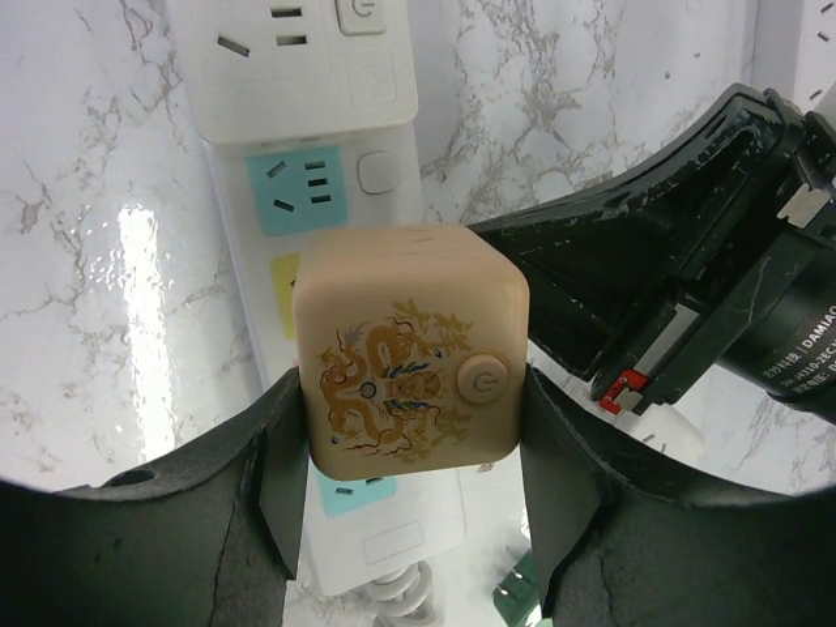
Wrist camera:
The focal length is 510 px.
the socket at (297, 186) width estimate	3.4 cm
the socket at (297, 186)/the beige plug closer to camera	the beige plug
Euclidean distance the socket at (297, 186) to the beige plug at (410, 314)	9.9 cm
